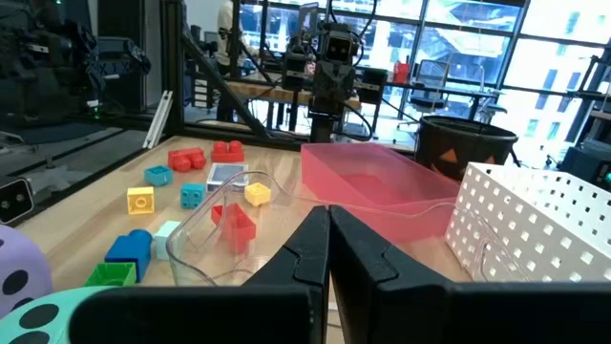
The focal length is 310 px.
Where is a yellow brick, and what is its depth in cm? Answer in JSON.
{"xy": [140, 195], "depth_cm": 42.1}
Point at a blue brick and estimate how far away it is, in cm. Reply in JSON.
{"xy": [158, 175], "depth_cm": 50.0}
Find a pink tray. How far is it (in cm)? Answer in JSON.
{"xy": [355, 175], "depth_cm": 66.4}
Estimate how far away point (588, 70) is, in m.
3.489
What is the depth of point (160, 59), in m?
0.726
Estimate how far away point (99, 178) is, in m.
0.508
